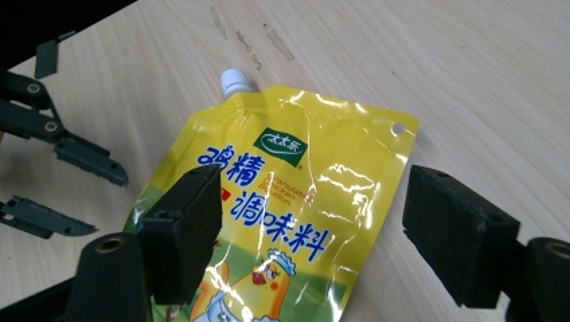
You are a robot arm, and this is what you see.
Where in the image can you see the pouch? 296,195
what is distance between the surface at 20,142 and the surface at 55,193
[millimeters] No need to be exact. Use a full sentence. In the real scene, the surface at 20,142 and the surface at 55,193 are separated by 73 millimeters, point to point.
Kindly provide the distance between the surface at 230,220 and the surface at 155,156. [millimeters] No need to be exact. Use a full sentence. The Euclidean distance from the surface at 230,220 to the surface at 155,156 measures 96 millimeters.
